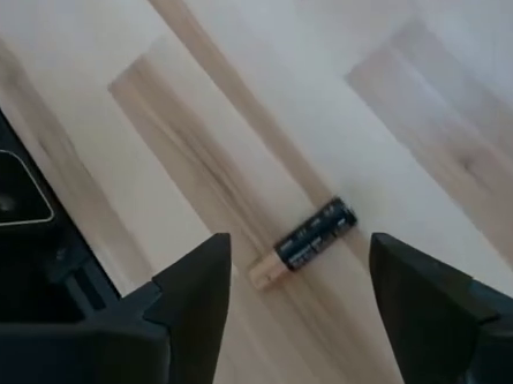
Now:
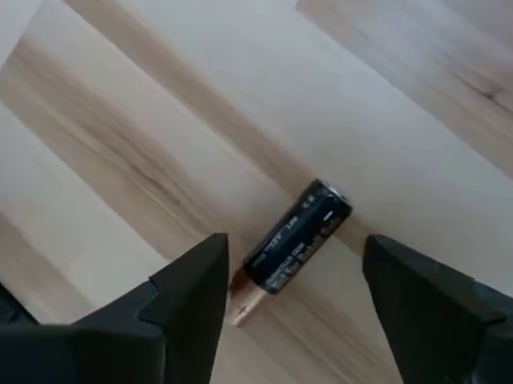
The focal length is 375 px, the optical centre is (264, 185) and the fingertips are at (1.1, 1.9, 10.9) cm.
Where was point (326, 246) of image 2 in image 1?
[335, 244]
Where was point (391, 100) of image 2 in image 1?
[398, 155]
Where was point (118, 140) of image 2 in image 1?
[197, 143]
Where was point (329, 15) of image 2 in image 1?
[365, 88]
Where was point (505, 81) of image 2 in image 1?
[476, 155]
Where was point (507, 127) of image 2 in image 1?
[473, 186]
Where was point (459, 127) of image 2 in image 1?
[442, 181]
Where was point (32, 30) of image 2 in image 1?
[150, 53]
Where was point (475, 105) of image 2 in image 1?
[454, 168]
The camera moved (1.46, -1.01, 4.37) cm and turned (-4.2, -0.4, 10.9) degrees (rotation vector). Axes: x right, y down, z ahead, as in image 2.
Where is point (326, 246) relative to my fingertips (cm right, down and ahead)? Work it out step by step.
In image 1: (335, 244)
Lens distortion: small
With the camera's turn undone = (335, 244) rotated by (4.2, 0.4, -10.9) degrees = (344, 202)
Parallax in y = 202 − 246 = -44 px
Pixels from centre = 202 − 185 = 17 px
Depth = (focal length × move down − pixels from centre × move ahead) / parallax = (375 × (-1.01) − 17 × 4.37) / (-44) = (-378.75 − 74.29) / (-44) = -453.04 / (-44) = 10.3 cm
Right of the camera = (x − centre x) × depth / focal length = (326 − 264) × 10.3 / 375 = 1.7 cm
Down from the camera = (y − centre y) × depth / focal length = (246 − 185) × 10.3 / 375 = 1.7 cm
From the fingertips = (right, down, depth) − fingertips = (1.7, 1.7, 10.3) − (1.1, 1.9, 10.9) = (0.6, -0.2, -0.6) cm
If I closed now, would that point be between the fingertips? yes
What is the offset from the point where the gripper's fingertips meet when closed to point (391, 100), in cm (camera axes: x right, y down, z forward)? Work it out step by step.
In image 1: (398, 155)
Lens distortion: small
With the camera's turn undone = (398, 155) rotated by (4.2, 0.4, -10.9) degrees = (392, 102)
Parallax in y = 102 − 100 = 2 px, too small to triangulate
Depth ≈ 10.3 cm
Right of the camera = (x − centre x) × depth / focal length = (391 − 264) × 10.3 / 375 = 3.5 cm
Down from the camera = (y − centre y) × depth / focal length = (100 − 185) × 10.3 / 375 = -2.3 cm
From the fingertips = (right, down, depth) − fingertips = (3.5, -2.3, 10.3) − (1.1, 1.9, 10.9) = (2.4, -4.2, -0.6) cm
If I closed now, would that point be between the fingertips? no
